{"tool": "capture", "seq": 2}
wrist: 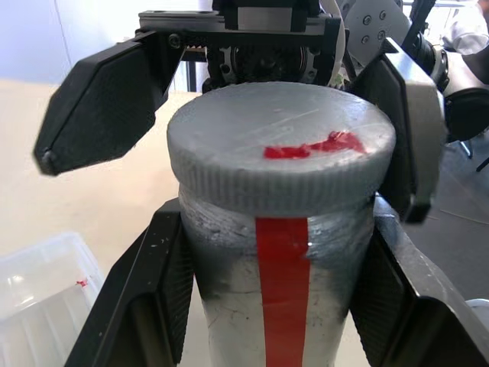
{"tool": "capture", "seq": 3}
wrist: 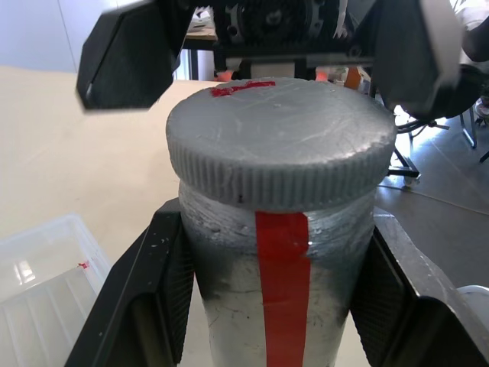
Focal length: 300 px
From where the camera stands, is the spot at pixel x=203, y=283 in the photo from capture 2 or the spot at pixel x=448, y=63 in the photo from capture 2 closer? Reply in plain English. Looking at the spot at pixel x=203, y=283 in the photo from capture 2 and the spot at pixel x=448, y=63 in the photo from capture 2, the camera sits closer to the spot at pixel x=203, y=283 in the photo from capture 2.
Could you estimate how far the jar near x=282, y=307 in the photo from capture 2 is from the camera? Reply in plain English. The jar near x=282, y=307 in the photo from capture 2 appears at a camera distance of 67 millimetres.
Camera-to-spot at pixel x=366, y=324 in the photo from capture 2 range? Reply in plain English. The distance between the lens and the spot at pixel x=366, y=324 in the photo from capture 2 is 72 millimetres.
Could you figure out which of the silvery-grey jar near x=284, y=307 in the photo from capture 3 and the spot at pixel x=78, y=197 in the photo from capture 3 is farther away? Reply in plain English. Of the pair the silvery-grey jar near x=284, y=307 in the photo from capture 3 and the spot at pixel x=78, y=197 in the photo from capture 3, the one farther out is the spot at pixel x=78, y=197 in the photo from capture 3.
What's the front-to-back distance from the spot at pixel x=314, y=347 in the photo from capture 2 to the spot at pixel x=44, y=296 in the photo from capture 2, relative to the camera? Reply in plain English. The extra depth of the spot at pixel x=44, y=296 in the photo from capture 2 over the spot at pixel x=314, y=347 in the photo from capture 2 is 146 millimetres.
